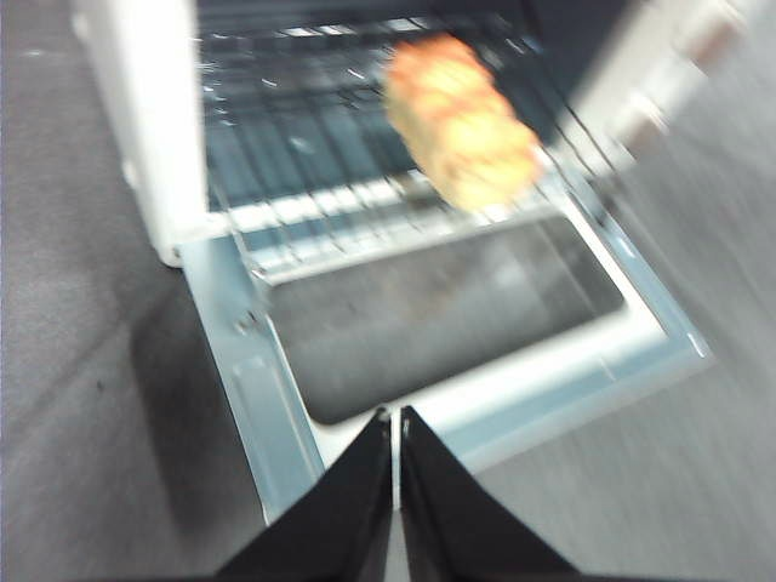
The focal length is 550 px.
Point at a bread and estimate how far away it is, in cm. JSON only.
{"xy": [458, 127], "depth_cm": 28.8}
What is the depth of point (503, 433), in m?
0.29
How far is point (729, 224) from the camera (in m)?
0.49
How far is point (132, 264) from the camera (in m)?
0.33
